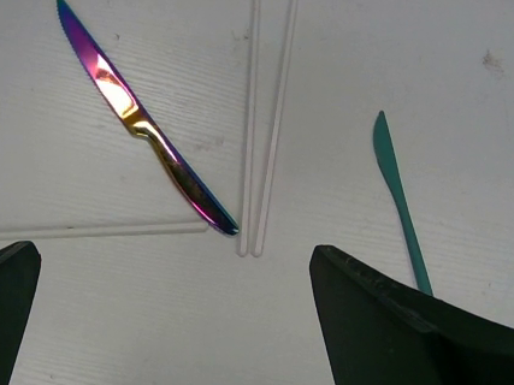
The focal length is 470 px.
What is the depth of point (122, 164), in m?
0.338
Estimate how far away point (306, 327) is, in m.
0.339
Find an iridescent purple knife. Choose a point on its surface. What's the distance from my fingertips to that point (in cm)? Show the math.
Where the fingertips would meet: pixel (173, 254), depth ≈ 14.9 cm
Iridescent purple knife: pixel (130, 111), depth ≈ 34.1 cm
Ahead = object depth - fingertip depth = 34.1 - 14.9 = 19.2 cm
Right of the fingertips ≈ -3.8 cm
Down from the fingertips ≈ -8.2 cm
Distance = √(ahead² + right² + down²) = √(19.2² + (-3.8)² + (-8.2)²) = 21.2 cm
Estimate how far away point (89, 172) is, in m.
0.337
